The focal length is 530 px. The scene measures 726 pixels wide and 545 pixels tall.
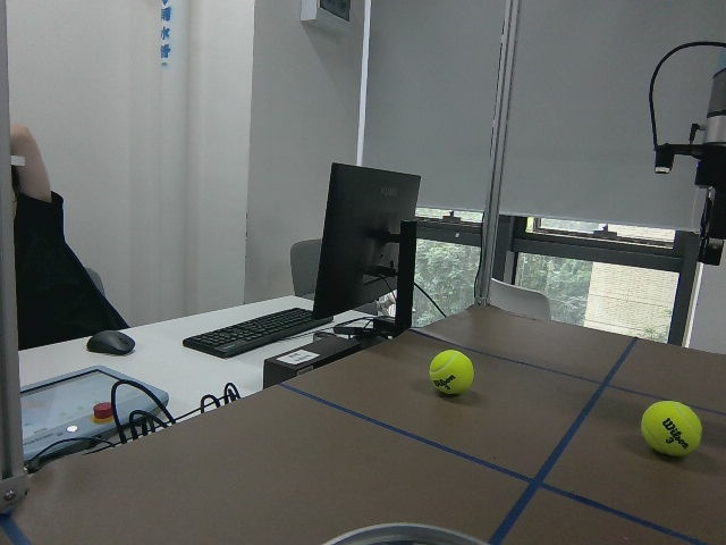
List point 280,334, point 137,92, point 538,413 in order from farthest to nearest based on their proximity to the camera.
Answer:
point 137,92 → point 280,334 → point 538,413

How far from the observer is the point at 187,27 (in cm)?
238.0

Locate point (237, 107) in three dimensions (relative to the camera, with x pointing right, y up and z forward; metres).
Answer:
(-0.549, 0.734, 2.307)

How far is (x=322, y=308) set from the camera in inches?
42.13

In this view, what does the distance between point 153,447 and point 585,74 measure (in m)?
2.393

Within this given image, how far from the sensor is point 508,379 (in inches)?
35.54

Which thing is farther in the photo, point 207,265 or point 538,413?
point 207,265

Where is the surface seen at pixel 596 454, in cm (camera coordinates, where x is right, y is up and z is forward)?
(29.4, -22.7, 66.3)

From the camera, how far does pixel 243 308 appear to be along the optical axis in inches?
65.03

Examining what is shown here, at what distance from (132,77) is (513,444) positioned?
96.56 inches

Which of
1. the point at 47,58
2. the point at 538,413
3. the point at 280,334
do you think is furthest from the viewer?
the point at 47,58

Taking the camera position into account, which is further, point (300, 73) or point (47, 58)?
point (300, 73)

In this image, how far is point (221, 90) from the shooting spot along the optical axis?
7.659 ft

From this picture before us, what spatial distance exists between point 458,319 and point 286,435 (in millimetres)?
703

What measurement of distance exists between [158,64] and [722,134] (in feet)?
7.781

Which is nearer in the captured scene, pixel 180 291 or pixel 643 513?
pixel 643 513

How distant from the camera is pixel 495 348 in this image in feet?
3.503

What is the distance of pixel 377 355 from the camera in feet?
3.186

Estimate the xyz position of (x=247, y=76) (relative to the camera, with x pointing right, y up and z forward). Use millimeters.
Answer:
(-495, 851, 2261)

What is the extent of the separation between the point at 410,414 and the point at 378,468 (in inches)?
6.00

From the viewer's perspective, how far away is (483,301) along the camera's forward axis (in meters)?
1.428

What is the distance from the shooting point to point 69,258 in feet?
4.926

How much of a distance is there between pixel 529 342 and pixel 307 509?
748mm
